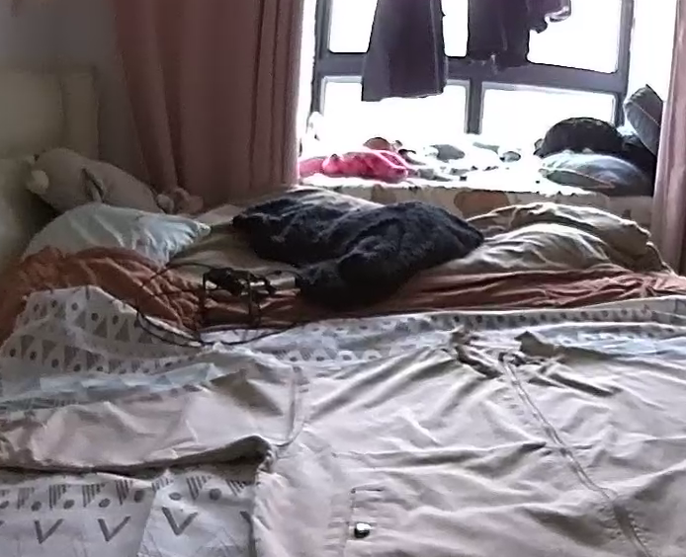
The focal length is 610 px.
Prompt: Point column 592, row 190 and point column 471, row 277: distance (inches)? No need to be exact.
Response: Approximately 39 inches.

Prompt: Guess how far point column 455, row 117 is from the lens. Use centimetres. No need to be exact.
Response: It's 288 centimetres away.

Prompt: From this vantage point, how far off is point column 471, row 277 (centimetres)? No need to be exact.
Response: Its depth is about 134 centimetres.

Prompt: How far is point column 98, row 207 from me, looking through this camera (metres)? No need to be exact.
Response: It's roughly 1.43 metres from the lens.

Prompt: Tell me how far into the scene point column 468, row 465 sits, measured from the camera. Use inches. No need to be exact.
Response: Roughly 25 inches from the viewpoint.

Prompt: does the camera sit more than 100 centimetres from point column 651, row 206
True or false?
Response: true

